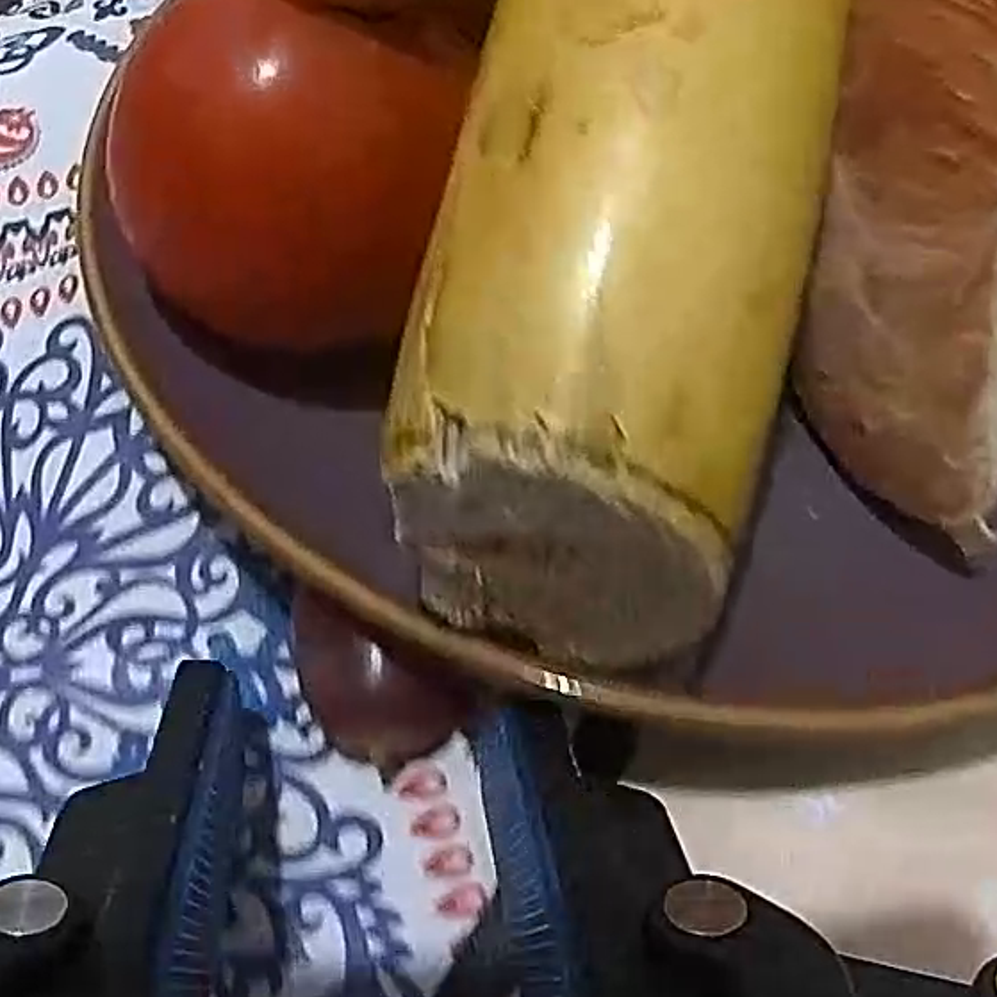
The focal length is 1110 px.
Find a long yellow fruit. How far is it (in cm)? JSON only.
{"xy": [605, 311], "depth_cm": 8.1}
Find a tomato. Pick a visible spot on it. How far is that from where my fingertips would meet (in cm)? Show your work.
Where the fingertips would meet: at (360, 738), depth ~ 12.9 cm
Tomato: at (277, 141), depth ~ 11.6 cm
Ahead = object depth - fingertip depth = 11.6 - 12.9 = -1.3 cm
Right of the fingertips ~ -0.9 cm
Down from the fingertips ~ -6.8 cm
Distance = sqrt(ahead**2 + right**2 + down**2) = sqrt((-1.3)**2 + (-0.9)**2 + (-6.8)**2) = 7.0 cm
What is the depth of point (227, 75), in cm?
11.8
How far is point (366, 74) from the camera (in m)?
0.115
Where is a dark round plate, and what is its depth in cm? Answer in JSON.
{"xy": [851, 625], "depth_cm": 10.7}
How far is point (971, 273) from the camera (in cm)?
9.9
